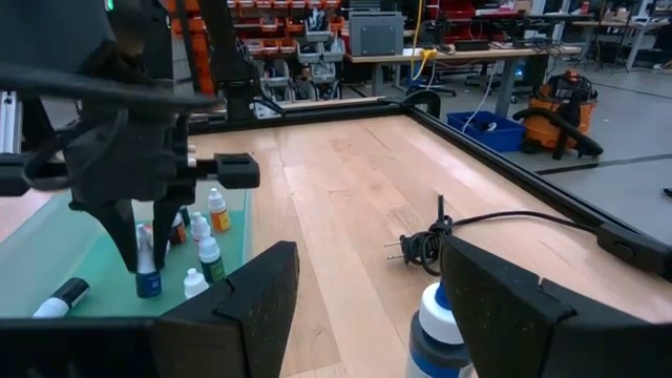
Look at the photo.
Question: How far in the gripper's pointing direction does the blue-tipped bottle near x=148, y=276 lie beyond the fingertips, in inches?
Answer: 5.6 inches along the approach axis.

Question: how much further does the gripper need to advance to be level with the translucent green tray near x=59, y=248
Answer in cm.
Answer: That'd be 19.3 centimeters.

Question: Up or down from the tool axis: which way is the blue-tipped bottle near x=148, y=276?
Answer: Go down.

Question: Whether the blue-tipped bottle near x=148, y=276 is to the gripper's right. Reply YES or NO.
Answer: NO

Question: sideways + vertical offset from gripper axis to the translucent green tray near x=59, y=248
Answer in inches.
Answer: It's 11.2 inches left and 4.4 inches down.

